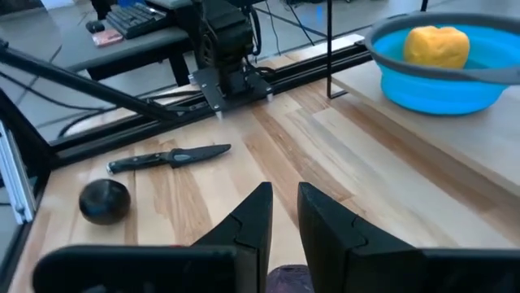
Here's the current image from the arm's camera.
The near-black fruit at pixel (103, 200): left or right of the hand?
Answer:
Left, I think.
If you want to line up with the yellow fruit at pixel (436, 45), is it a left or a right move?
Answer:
Right.
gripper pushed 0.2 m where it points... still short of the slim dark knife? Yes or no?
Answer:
yes
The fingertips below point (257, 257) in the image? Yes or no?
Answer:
No.
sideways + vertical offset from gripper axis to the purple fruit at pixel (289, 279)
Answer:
It's 0.012 m to the right and 0.114 m down in the gripper's frame.
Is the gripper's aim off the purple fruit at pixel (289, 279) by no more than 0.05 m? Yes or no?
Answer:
no
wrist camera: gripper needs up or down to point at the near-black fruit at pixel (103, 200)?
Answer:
Down, in the camera frame.
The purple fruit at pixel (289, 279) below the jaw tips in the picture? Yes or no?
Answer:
Yes.
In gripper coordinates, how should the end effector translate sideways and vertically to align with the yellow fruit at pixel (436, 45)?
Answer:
The in-plane displacement from the gripper axis to the yellow fruit at pixel (436, 45) amounts to 0.219 m to the right and 0.061 m up.
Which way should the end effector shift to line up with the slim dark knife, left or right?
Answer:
I'd say left.
